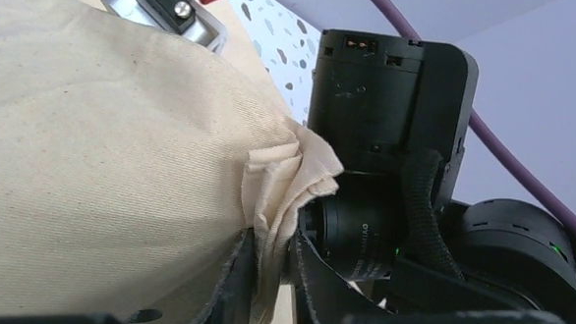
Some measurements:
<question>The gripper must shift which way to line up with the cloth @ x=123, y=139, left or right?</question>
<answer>left</answer>
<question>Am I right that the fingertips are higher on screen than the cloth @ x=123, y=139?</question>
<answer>no</answer>
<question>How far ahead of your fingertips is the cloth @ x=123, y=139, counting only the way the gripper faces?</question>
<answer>0.9 centimeters</answer>
